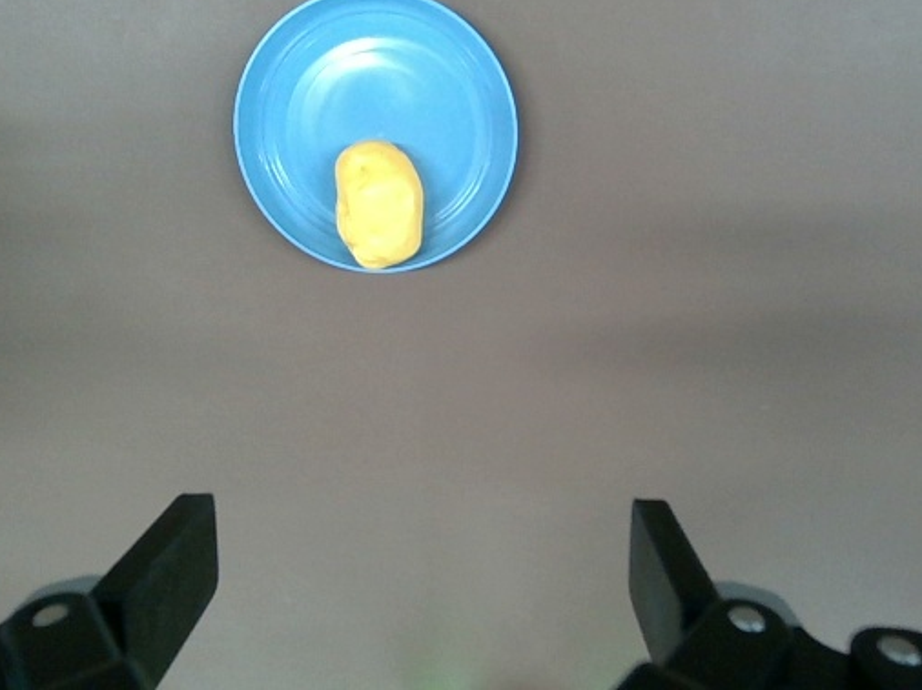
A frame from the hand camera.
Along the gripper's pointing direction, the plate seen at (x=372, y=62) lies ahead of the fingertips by 0.359 meters.
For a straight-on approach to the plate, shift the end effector 0.060 meters left and 0.157 meters up.
